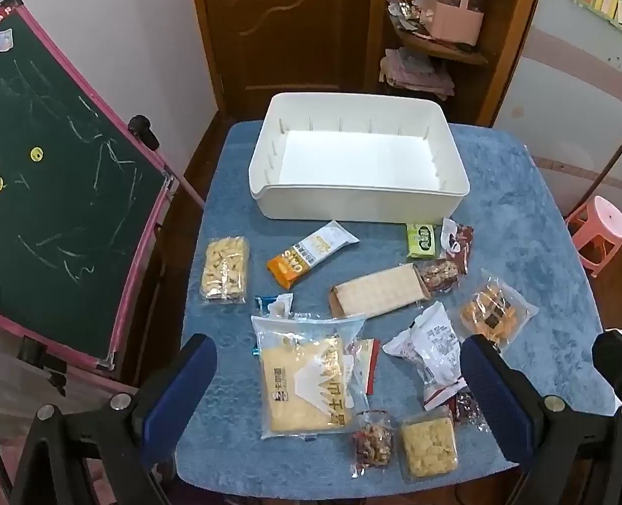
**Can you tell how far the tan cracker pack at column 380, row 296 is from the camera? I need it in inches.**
15.5 inches.

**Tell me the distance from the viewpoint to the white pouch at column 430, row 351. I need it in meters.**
0.319 meters.

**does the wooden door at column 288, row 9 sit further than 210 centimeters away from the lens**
No.

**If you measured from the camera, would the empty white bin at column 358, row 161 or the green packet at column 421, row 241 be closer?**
The green packet.

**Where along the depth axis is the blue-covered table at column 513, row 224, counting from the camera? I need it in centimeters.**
45.8 centimeters.

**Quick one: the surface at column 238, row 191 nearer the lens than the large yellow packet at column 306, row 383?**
No.

